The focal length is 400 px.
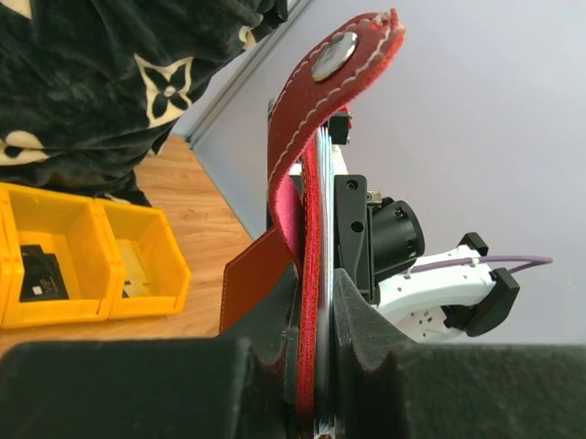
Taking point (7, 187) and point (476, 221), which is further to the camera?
point (476, 221)

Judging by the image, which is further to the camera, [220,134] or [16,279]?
[220,134]

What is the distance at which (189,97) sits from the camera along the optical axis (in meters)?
0.702

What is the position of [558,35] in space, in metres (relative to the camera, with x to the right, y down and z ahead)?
(0.513, -0.358, 0.724)

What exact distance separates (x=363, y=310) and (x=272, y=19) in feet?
2.627

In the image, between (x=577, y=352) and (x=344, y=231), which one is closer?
(x=577, y=352)

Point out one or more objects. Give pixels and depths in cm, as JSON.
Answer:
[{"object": "yellow three-compartment bin", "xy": [56, 314], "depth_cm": 49.9}, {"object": "dark red leather wallet", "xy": [294, 137], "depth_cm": 9.8}]

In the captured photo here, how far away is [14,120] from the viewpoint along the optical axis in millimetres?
541

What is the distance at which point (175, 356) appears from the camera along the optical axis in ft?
0.111

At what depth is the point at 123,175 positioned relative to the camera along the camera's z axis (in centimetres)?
69.6

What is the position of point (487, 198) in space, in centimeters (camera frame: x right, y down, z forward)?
(40.9, -4.3, 80.0)

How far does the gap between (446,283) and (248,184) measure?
75.7 centimetres

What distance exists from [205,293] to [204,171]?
0.418 m

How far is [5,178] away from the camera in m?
0.583

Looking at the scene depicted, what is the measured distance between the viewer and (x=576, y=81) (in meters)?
0.712

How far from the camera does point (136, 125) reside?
24.35 inches

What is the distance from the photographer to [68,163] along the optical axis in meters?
0.604

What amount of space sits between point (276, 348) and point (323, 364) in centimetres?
2.1
